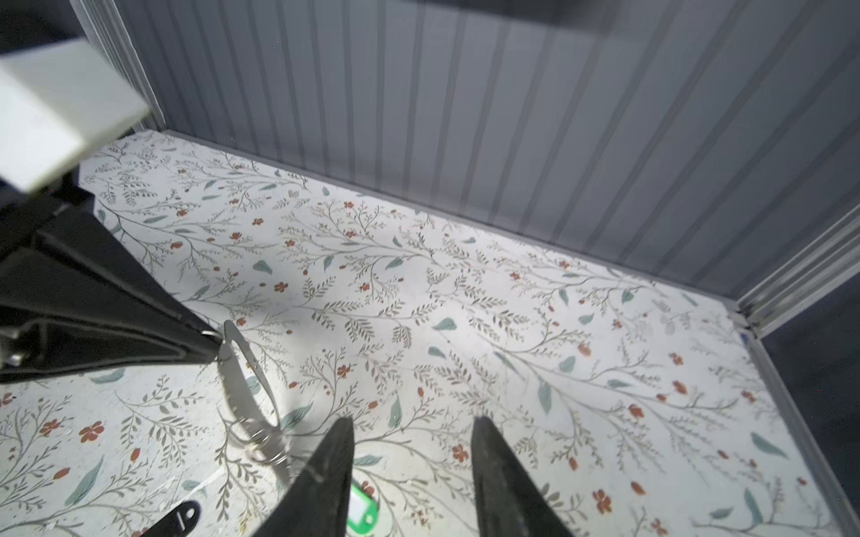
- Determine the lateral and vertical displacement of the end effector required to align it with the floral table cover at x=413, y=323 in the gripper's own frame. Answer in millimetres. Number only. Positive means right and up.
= [2, -145]
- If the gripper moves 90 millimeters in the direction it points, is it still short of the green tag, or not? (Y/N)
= N
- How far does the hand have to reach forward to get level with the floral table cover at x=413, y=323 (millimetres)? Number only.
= 241
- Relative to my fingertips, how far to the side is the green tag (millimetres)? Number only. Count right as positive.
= -40
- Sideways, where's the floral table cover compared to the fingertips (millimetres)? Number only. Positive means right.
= 2
